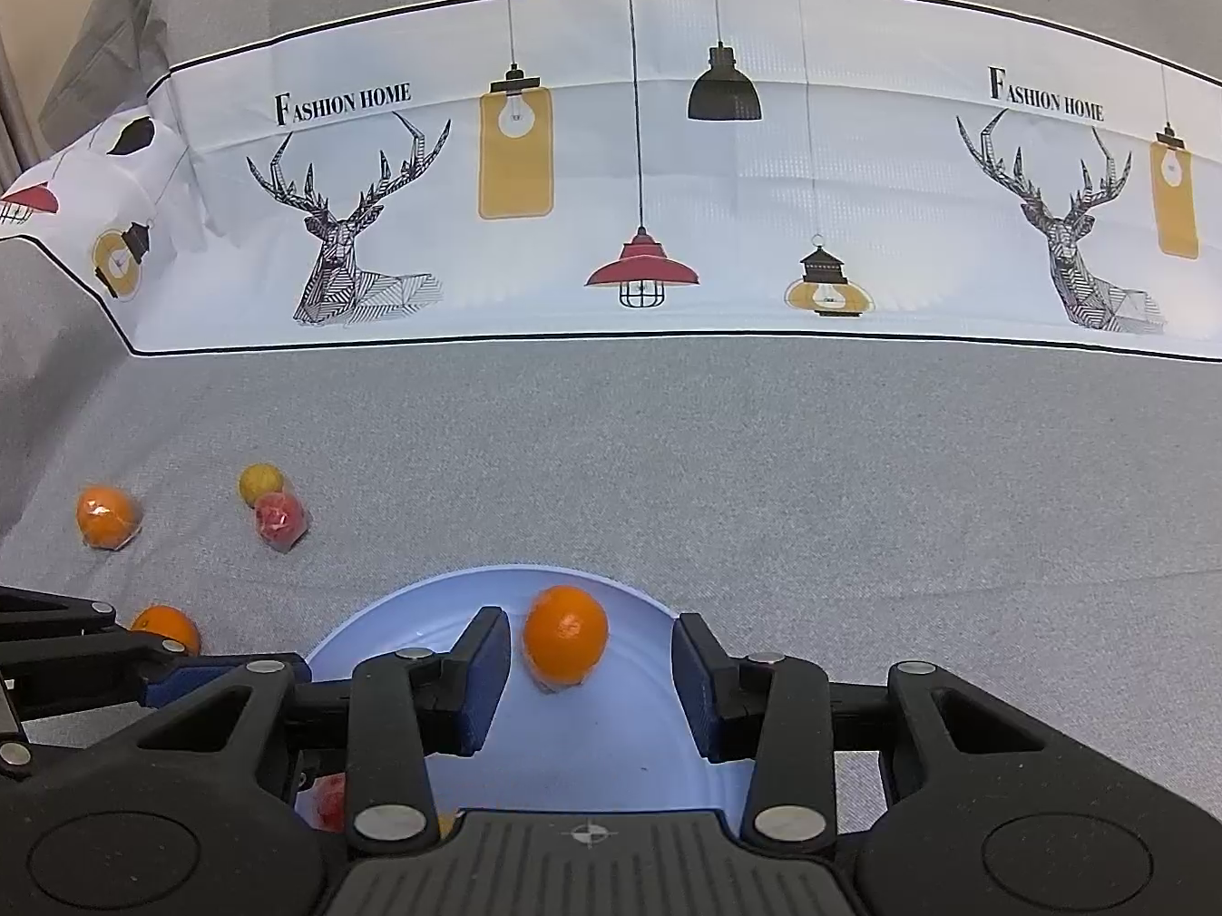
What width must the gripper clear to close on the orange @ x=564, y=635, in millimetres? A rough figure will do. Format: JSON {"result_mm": 34}
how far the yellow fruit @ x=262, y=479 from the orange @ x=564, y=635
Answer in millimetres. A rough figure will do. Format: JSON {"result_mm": 213}
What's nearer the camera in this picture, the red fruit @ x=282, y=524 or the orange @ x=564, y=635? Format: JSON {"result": "orange"}
